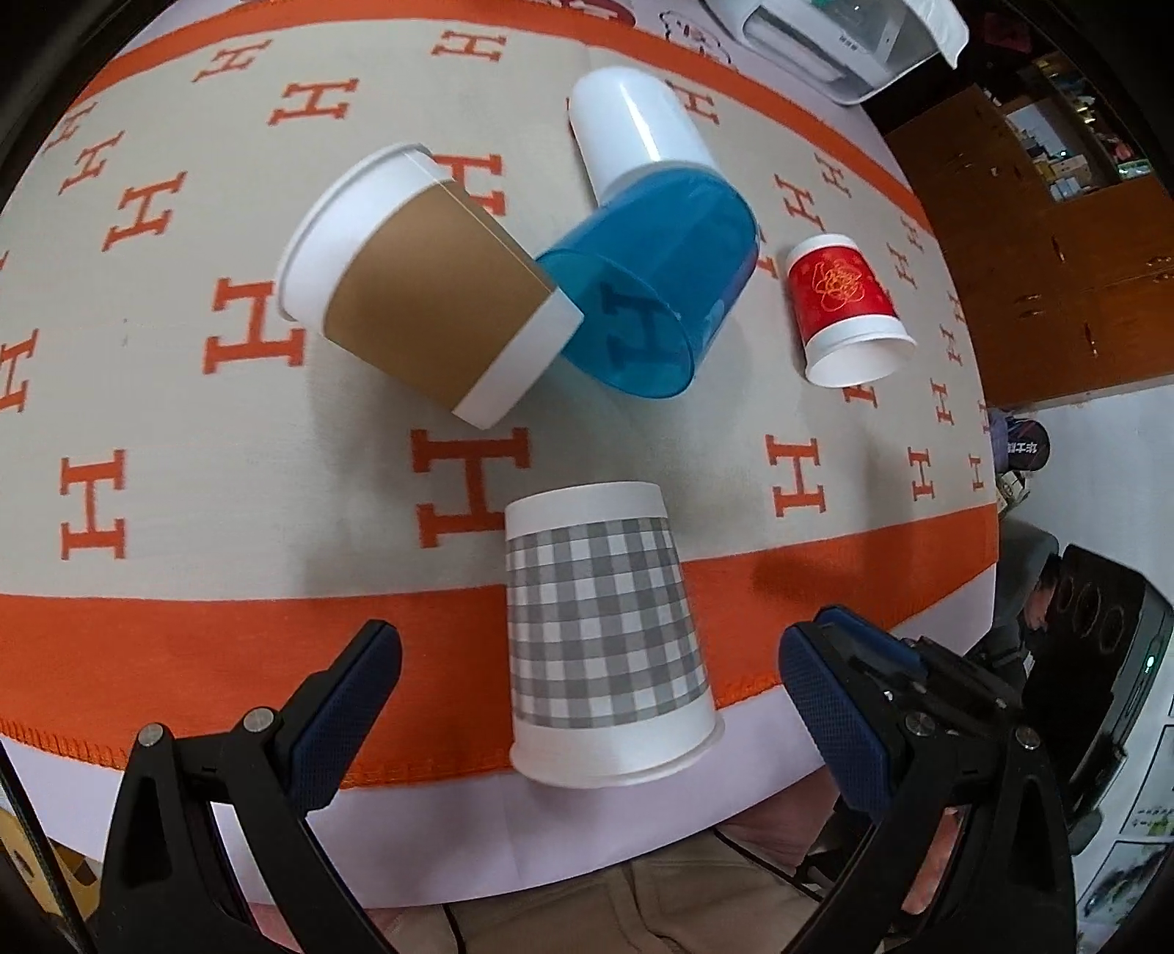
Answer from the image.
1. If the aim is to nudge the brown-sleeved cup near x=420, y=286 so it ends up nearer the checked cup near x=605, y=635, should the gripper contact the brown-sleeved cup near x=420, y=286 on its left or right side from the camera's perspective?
left
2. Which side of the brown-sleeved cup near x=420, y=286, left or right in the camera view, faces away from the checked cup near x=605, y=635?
left
